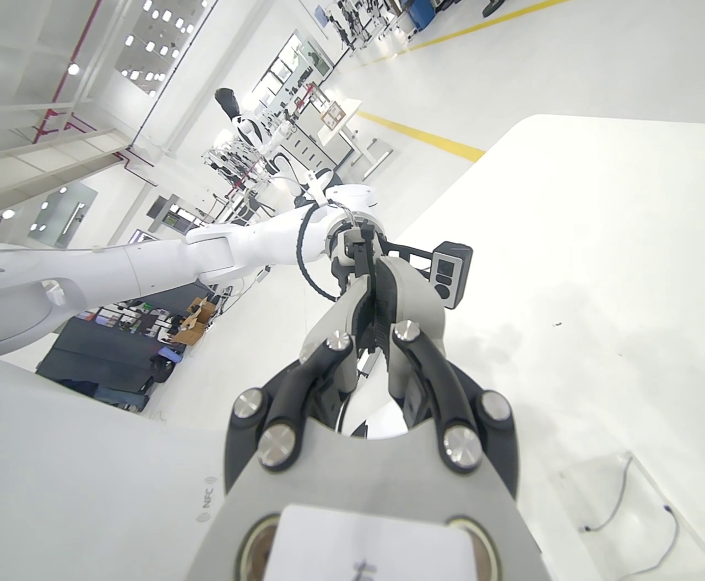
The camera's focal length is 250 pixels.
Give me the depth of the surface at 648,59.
1.24m
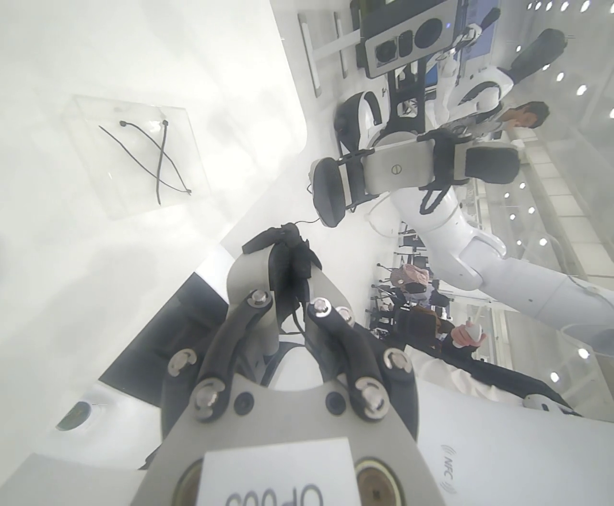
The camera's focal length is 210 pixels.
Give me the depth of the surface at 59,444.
0.41m
